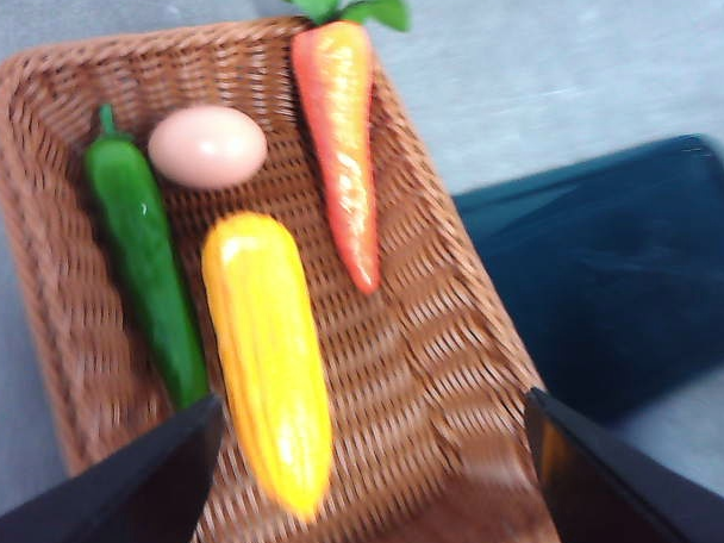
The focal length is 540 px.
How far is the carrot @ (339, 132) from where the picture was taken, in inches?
11.4 in
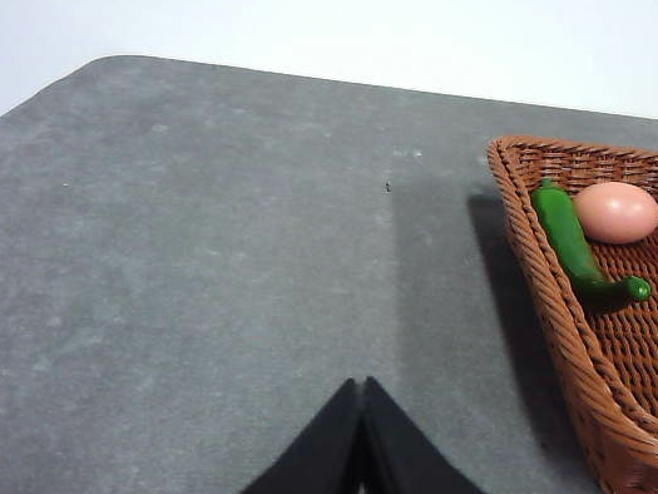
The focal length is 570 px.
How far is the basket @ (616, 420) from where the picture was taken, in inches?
7.7 in
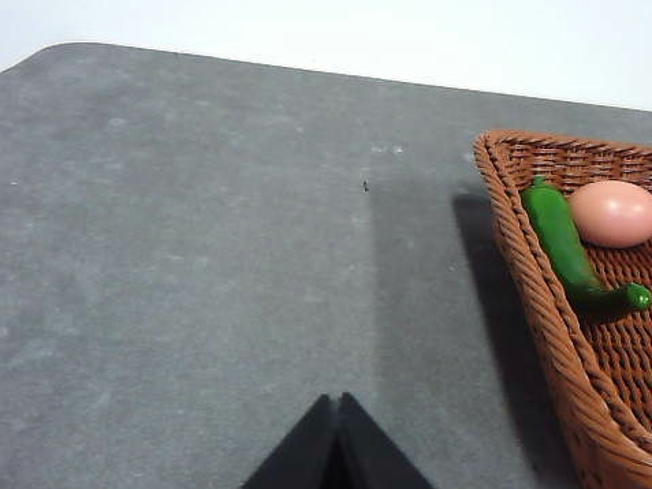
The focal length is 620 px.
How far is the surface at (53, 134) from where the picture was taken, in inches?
19.5 in
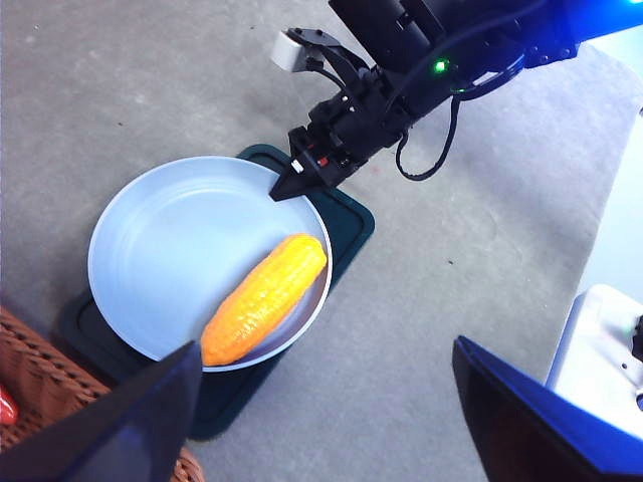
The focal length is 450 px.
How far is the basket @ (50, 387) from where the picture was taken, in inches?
11.8 in
